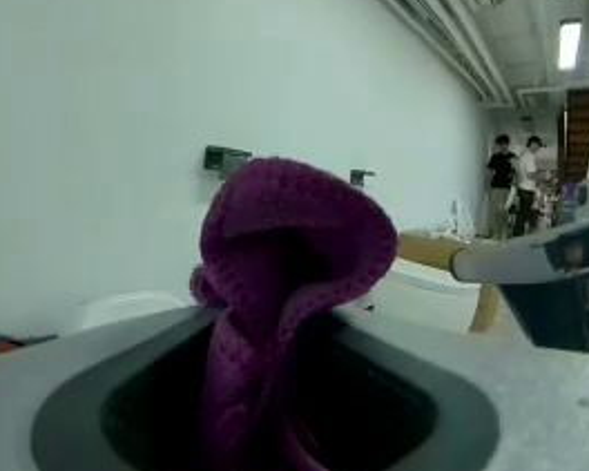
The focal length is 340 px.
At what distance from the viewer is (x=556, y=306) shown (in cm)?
21.1

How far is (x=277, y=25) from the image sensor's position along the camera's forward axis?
55.28 inches

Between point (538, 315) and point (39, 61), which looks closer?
point (538, 315)

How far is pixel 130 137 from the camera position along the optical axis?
1056 millimetres

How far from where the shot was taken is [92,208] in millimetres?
1029

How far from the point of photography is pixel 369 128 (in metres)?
2.162

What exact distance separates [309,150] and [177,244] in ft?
2.834

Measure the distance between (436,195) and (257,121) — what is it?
2411 mm

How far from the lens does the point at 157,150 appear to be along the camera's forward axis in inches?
45.14

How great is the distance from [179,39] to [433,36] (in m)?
2.490

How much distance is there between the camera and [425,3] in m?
2.155

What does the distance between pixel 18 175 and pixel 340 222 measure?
1123mm

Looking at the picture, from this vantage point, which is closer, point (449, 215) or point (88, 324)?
point (88, 324)

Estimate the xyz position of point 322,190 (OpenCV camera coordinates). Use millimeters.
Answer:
(8, -13, 97)

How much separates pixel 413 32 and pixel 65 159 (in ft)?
9.107

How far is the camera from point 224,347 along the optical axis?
0.326 ft

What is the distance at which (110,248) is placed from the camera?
3.651ft

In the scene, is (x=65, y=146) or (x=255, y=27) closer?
(x=65, y=146)

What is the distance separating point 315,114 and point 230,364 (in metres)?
1.780

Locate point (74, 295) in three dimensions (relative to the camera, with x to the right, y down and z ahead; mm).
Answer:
(-745, 244, 1056)

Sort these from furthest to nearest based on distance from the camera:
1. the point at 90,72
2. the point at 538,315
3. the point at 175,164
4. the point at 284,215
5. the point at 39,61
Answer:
the point at 175,164, the point at 90,72, the point at 39,61, the point at 538,315, the point at 284,215

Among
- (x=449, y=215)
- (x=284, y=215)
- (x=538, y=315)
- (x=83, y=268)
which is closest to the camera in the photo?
(x=284, y=215)

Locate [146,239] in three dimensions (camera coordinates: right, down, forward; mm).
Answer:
(-550, 34, 1207)
